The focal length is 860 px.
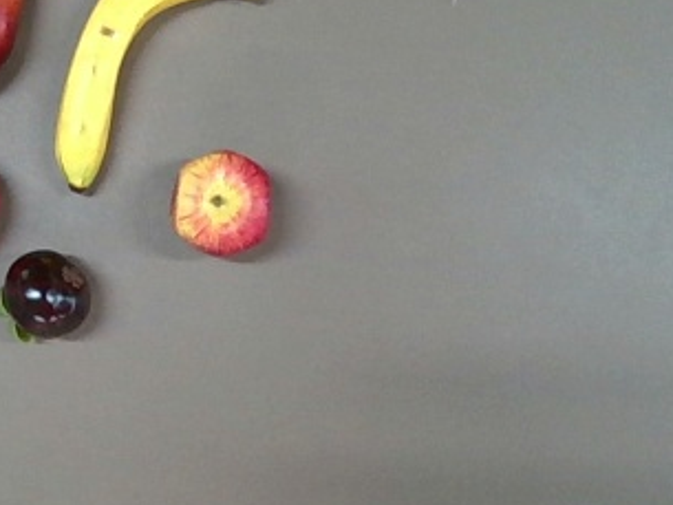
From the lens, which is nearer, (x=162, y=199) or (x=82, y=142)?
(x=82, y=142)

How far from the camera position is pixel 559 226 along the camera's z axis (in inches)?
25.35

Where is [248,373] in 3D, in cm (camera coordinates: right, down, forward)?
(-6.4, 8.8, 61.4)

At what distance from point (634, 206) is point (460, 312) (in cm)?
14.4

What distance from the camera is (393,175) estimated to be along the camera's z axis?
629 millimetres

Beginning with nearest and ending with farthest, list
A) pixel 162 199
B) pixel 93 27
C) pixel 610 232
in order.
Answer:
pixel 93 27
pixel 162 199
pixel 610 232

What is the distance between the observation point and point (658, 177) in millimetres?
653

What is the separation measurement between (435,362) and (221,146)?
0.219m

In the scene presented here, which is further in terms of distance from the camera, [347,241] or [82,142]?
[347,241]

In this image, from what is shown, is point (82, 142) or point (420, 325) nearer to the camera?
point (82, 142)

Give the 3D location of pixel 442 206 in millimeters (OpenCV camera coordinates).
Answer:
(73, -32, 633)

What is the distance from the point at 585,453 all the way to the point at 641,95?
25.8cm

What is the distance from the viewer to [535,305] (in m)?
0.641

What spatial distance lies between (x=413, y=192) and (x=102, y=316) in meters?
0.240

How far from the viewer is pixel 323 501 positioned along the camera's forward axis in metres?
0.620

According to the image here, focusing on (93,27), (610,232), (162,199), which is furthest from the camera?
(610,232)

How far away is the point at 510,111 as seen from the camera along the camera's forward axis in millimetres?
640

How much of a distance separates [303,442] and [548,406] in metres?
0.180

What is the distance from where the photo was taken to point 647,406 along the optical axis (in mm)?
652

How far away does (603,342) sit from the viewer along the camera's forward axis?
64.8cm

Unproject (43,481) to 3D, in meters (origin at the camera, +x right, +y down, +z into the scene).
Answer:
(-0.214, 0.168, 0.593)

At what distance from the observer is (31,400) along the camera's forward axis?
1.944ft

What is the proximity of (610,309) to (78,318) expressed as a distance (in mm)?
379
